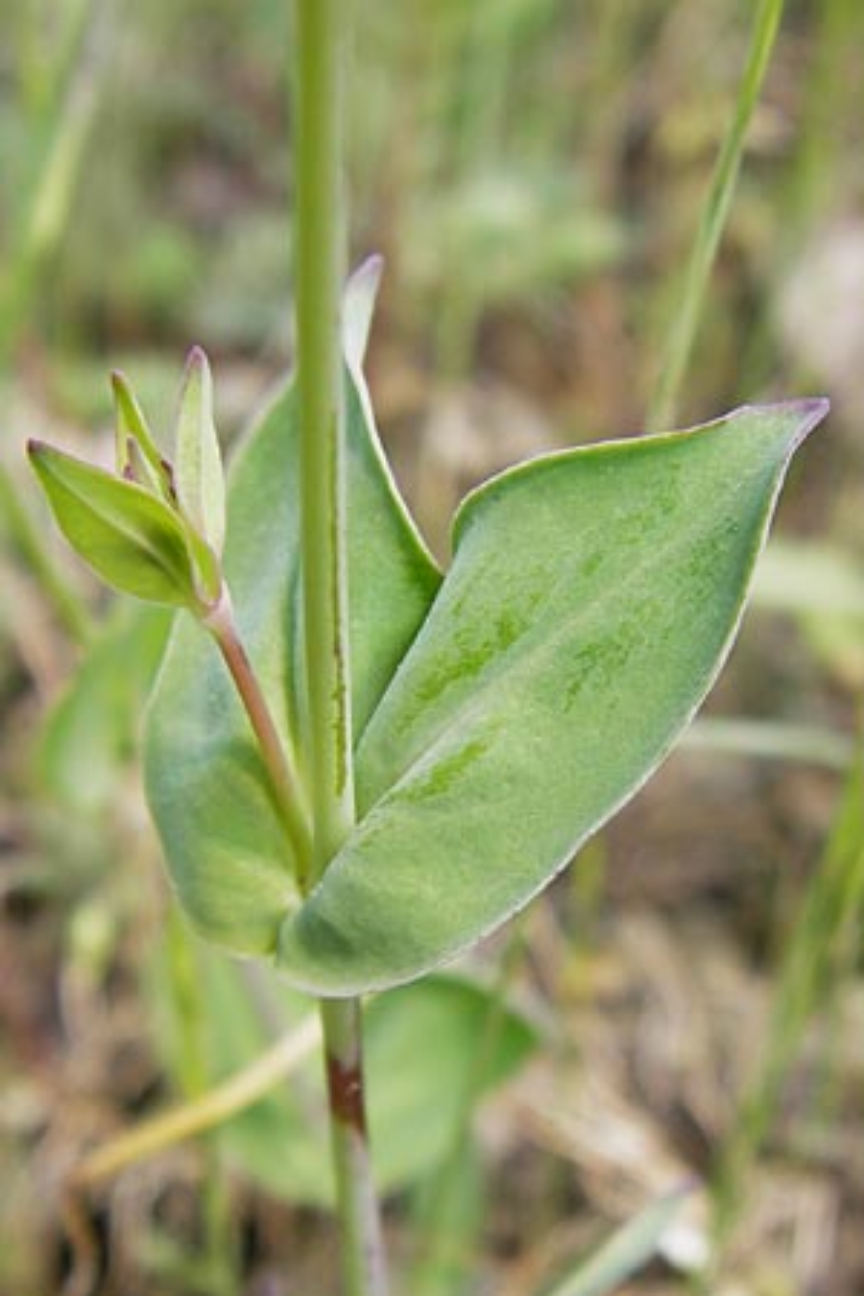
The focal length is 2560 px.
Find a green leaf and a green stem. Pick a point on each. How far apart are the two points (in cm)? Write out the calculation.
Green leaf: at (272, 632), depth ≈ 14.3 cm
Green stem: at (266, 735), depth ≈ 13.0 cm
Gap across the image ≈ 0.5 cm
Depth gap = 14.3 - 13.0 = 1.3 cm
Total distance = √(gap across the image² + depth gap²) = √(0.5² + 1.3²) = 1.4 cm
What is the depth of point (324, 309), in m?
0.110
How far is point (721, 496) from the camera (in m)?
0.125
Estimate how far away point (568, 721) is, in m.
0.128
